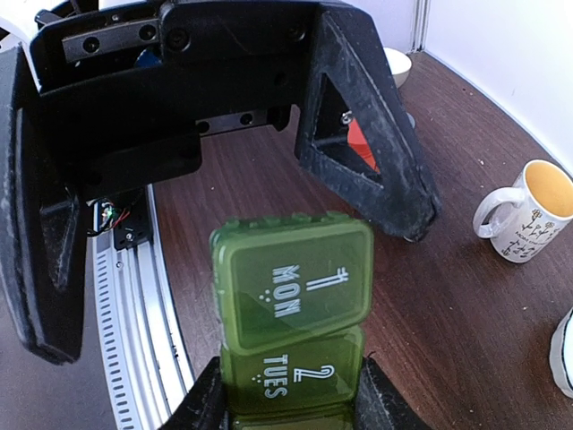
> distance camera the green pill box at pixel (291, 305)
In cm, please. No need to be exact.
7 cm
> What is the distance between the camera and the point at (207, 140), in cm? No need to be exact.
54 cm
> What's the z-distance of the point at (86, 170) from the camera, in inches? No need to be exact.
4 in
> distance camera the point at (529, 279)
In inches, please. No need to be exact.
13 in
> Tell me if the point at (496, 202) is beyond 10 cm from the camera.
yes
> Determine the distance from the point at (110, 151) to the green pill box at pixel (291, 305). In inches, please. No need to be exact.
3 in
